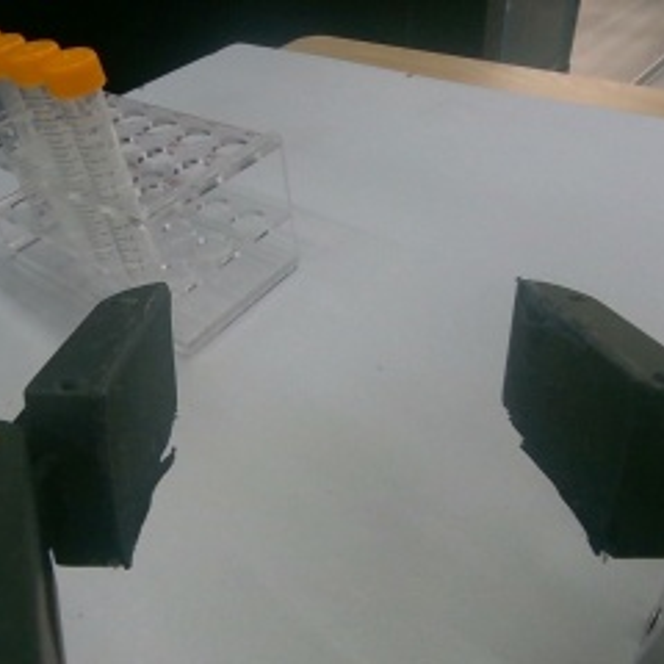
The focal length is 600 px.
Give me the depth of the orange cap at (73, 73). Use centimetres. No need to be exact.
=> approx. 21 cm
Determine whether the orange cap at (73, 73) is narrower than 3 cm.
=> yes
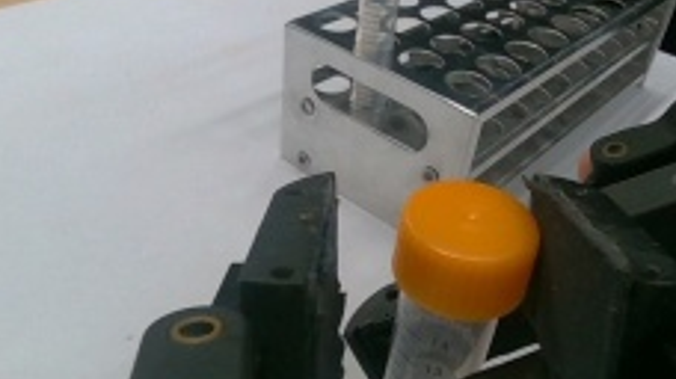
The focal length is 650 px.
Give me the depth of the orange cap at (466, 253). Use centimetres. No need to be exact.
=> approx. 9 cm
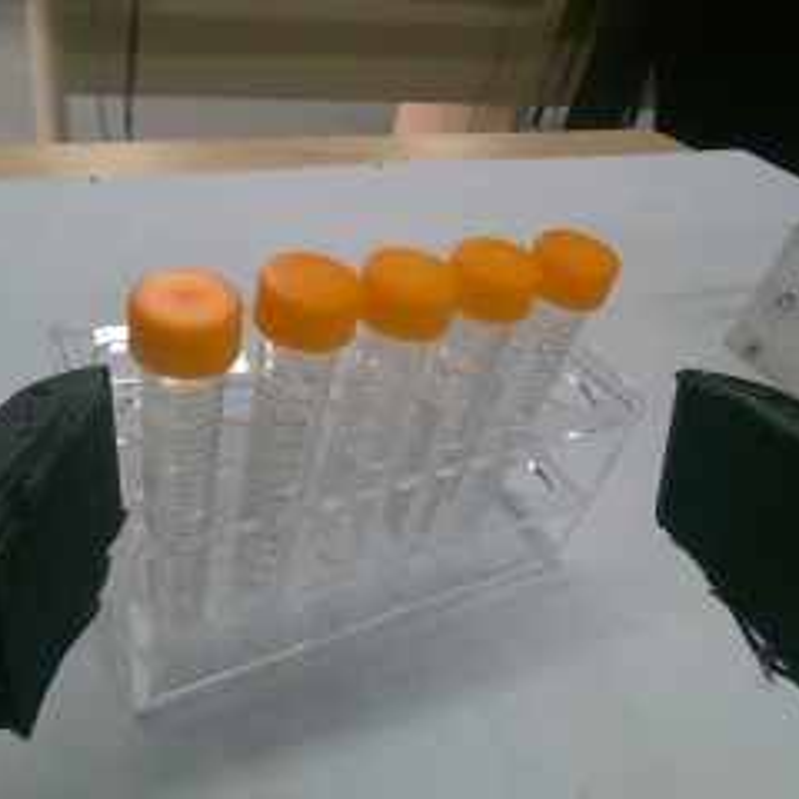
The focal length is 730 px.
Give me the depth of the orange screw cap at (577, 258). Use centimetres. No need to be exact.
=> approx. 17 cm
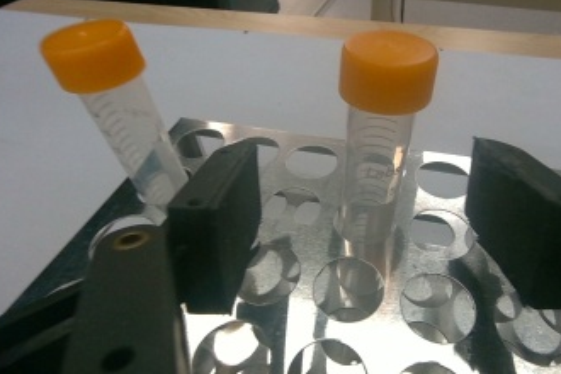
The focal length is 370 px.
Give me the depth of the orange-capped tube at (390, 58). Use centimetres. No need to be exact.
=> approx. 8 cm
